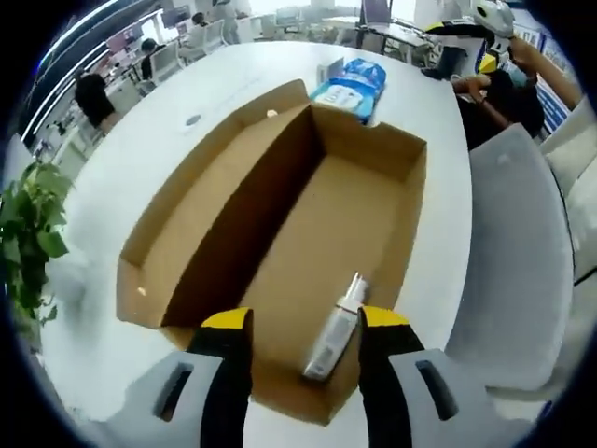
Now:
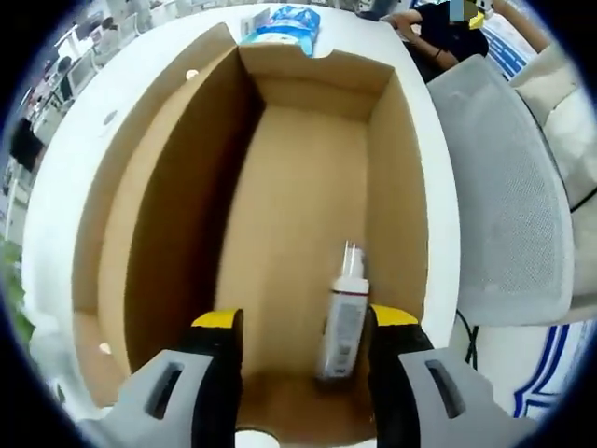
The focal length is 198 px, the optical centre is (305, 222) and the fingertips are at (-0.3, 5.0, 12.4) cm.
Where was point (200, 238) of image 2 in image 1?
[250, 245]
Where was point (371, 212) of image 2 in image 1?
[384, 256]
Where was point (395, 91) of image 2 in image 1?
[422, 162]
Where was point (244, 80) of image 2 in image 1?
[312, 130]
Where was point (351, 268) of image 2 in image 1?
[354, 293]
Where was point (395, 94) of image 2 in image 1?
[421, 165]
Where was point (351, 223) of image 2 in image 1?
[366, 261]
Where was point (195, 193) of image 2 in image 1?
[257, 211]
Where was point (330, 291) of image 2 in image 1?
[334, 305]
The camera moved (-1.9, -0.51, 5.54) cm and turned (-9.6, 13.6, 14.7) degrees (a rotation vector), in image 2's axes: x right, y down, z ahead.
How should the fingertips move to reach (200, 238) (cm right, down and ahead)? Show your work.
Match in image 1: (250, 245)
Lens distortion: small
With the camera's turn undone = (250, 245) rotated by (9.6, -13.6, -14.7) degrees = (200, 233)
Parallax in y = 233 - 238 = -5 px, too small to triangulate
Depth ≈ 14.5 cm
Right of the camera ≈ -8.7 cm
Down from the camera ≈ 1.3 cm
Offset = (right, down, depth) - fingertips = (-8.7, 1.3, 14.5) - (-0.3, 5.0, 12.4) = (-8.4, -3.7, 2.1) cm
Is that point where the fingertips would close? no
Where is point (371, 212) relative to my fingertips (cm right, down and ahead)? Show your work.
Match in image 1: (384, 256)
Lens distortion: too large to triangulate
Depth ≈ 17.2 cm
Right of the camera ≈ 6.0 cm
Down from the camera ≈ -0.9 cm
Offset = (right, down, depth) - fingertips = (6.0, -0.9, 17.2) - (-0.3, 5.0, 12.4) = (6.3, -5.9, 4.8) cm
Is that point where the fingertips would close? no
